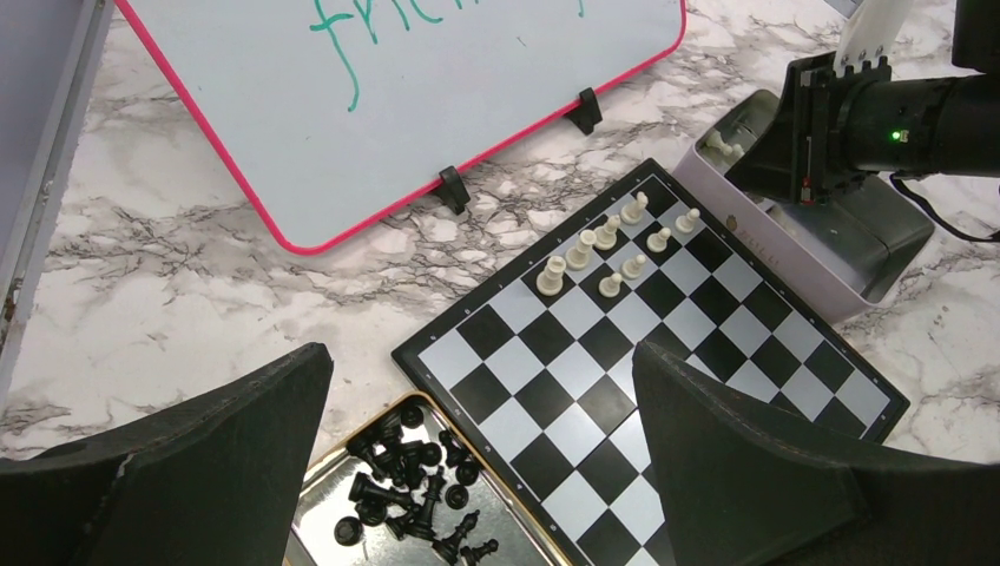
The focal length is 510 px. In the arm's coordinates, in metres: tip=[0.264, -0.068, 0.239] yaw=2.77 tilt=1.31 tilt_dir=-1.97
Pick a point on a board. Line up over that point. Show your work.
Board: pixel (519, 360)
Spot straight below the gripper: (454, 451)
Offset right in the image ≈ 0.044 m
Offset up in the image ≈ 0.063 m
Image right, in the arm's axes = (cos(yaw), sin(yaw)) = (cos(2.77), sin(2.77)) = (-0.932, 0.363)
Image up, in the arm's axes = (-sin(yaw), cos(yaw)) = (-0.363, -0.932)
Move = offset right × image right + offset up × image up = 0.044 × (-0.932, 0.363) + 0.063 × (-0.363, -0.932) = (-0.064, -0.043) m
New position = tip + move = (0.264, -0.068) + (-0.064, -0.043) = (0.200, -0.111) m
Length of the move = √((-0.064)² + (-0.043)²) = 0.077 m
Lined up to begin with (within 0.02 m)? 0.077 ≥ 0.02, so no
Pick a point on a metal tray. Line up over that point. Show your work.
Metal tray: pixel (508, 525)
Spot straight below the gripper: (454, 451)
Offset right in the image ≈ 0.038 m
Offset up in the image ≈ -0.045 m
Image right, in the arm's axes = (cos(yaw), sin(yaw)) = (cos(2.77), sin(2.77)) = (-0.932, 0.363)
Image up, in the arm's axes = (-sin(yaw), cos(yaw)) = (-0.363, -0.932)
Move = offset right × image right + offset up × image up = 0.038 × (-0.932, 0.363) + (-0.045) × (-0.363, -0.932) = (-0.019, 0.056) m
New position = tip + move = (0.264, -0.068) + (-0.019, 0.056) = (0.245, -0.012) m
Length of the move = √((-0.019)² + 0.056²) = 0.059 m
Lined up to begin with (within 0.02 m)? 0.059 ≥ 0.02, so no
